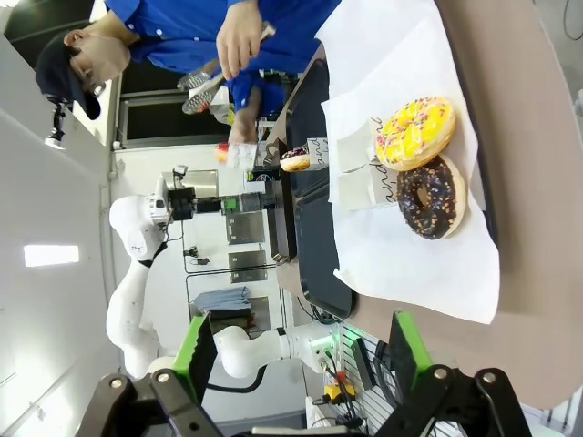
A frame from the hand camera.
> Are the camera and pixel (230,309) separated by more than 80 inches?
yes
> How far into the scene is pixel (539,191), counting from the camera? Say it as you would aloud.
eight inches
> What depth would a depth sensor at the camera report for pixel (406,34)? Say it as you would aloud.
thirteen inches
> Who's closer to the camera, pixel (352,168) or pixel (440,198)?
pixel (440,198)
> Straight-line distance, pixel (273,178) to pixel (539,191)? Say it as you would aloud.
thirty-one inches
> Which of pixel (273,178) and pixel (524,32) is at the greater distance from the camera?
pixel (273,178)
